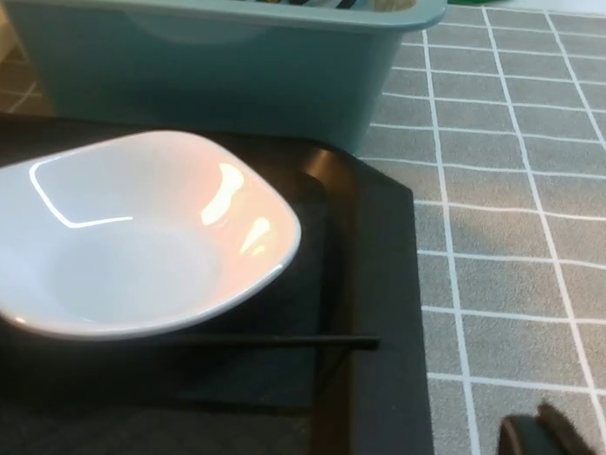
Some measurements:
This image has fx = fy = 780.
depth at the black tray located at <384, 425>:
23 centimeters
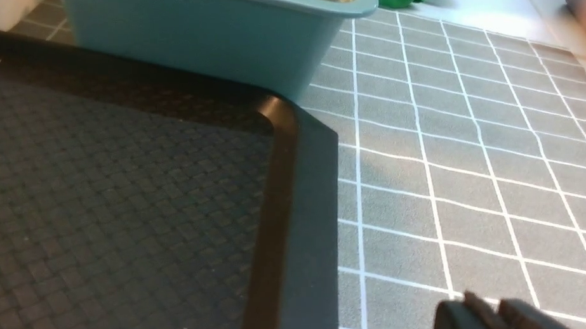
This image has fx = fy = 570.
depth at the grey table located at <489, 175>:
41 centimeters
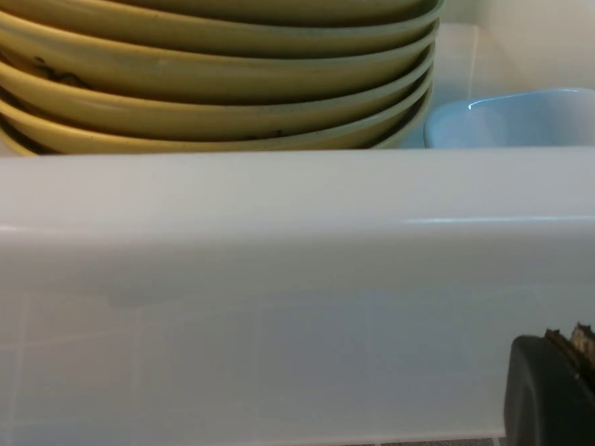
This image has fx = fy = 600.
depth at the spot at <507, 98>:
32 centimeters
